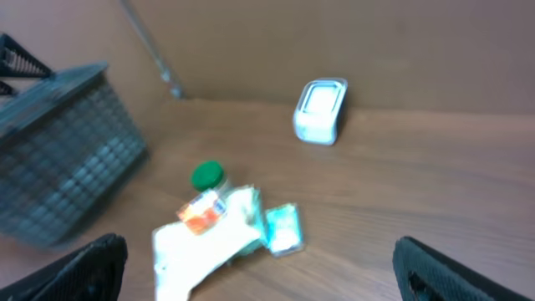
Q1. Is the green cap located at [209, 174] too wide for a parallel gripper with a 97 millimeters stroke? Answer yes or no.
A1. no

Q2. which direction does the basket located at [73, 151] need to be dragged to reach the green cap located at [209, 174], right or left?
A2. right

